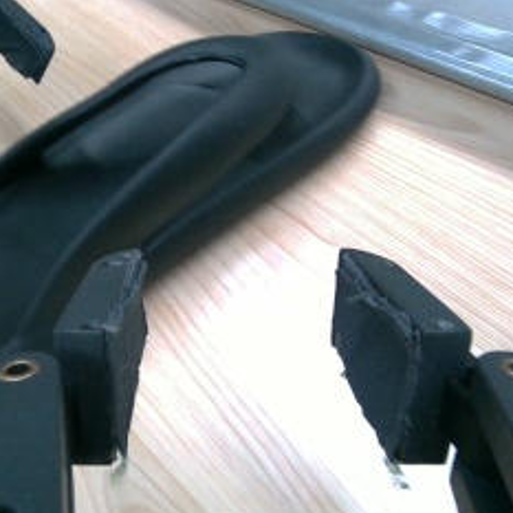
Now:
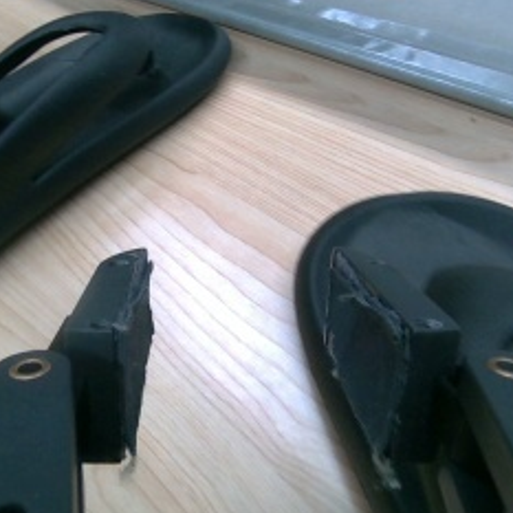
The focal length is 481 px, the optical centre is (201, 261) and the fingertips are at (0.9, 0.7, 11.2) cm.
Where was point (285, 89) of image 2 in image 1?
[448, 139]
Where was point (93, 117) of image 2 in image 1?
[224, 172]
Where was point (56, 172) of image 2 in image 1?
[171, 237]
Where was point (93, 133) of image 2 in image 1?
[217, 188]
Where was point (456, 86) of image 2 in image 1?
out of view
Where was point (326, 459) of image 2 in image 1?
out of view
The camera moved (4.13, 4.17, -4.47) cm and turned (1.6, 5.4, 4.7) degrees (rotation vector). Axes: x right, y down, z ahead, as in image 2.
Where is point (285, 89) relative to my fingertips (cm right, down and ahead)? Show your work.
In image 1: (448, 139)
Lens distortion: small
With the camera's turn undone = (448, 139) rotated by (-1.6, -5.4, -4.7) degrees = (382, 141)
Disparity in x = 382 - 285 = 97 px
Pixels from centre = 382 - 201 = 181 px
Depth = (focal length * move right - pixels from centre * move ahead) / disparity = (481 * 4.13 - 181 * (-4.47)) / 97 = (1986.53 - (-809.07)) / 97 = 2795.6 / 97 = 28.8 cm
Right of the camera = (x - centre x) * depth / focal length = (285 - 201) * 28.8 / 481 = 5.0 cm
Down from the camera = (y - centre y) * depth / focal length = (89 - 261) * 28.8 / 481 = -10.3 cm
Offset = (right, down, depth) - fingertips = (5.0, -10.3, 28.8) - (0.9, 0.7, 11.2) = (4.1, -11.0, 17.6) cm
Between the fingers? no
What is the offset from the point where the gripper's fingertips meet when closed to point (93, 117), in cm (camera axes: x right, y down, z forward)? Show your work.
In image 1: (224, 172)
Lens distortion: small
With the camera's turn undone = (224, 172) rotated by (-1.6, -5.4, -4.7) degrees = (172, 186)
Disparity in x = 172 - 93 = 79 px
Pixels from centre = 172 - 201 = -29 px
Depth = (focal length * move right - pixels from centre * move ahead) / disparity = (481 * 4.13 - (-29) * (-4.47)) / 79 = (1986.53 - 129.63) / 79 = 1856.9 / 79 = 23.5 cm
Right of the camera = (x - centre x) * depth / focal length = (93 - 201) * 23.5 / 481 = -5.3 cm
Down from the camera = (y - centre y) * depth / focal length = (117 - 261) * 23.5 / 481 = -7.0 cm
Offset = (right, down, depth) - fingertips = (-5.3, -7.0, 23.5) - (0.9, 0.7, 11.2) = (-6.2, -7.7, 12.3) cm
Between the fingers? no
